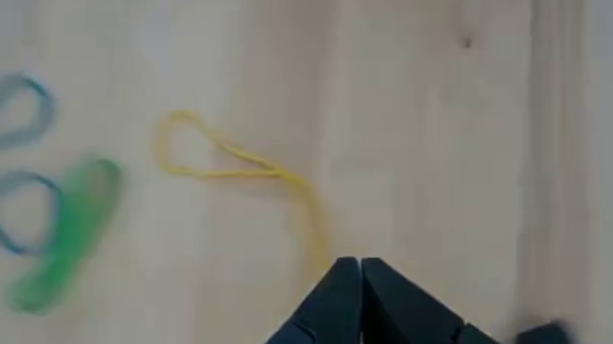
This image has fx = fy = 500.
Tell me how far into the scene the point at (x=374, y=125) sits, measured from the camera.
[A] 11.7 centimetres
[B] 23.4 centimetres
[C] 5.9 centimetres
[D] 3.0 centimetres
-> [B]
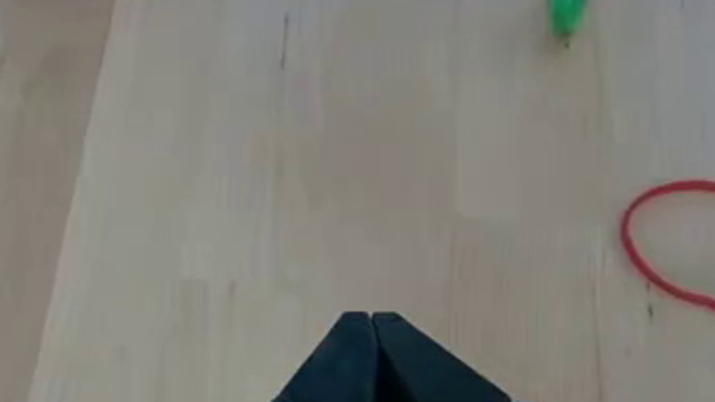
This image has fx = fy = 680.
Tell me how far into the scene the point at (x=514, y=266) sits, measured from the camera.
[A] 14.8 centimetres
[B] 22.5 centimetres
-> [B]
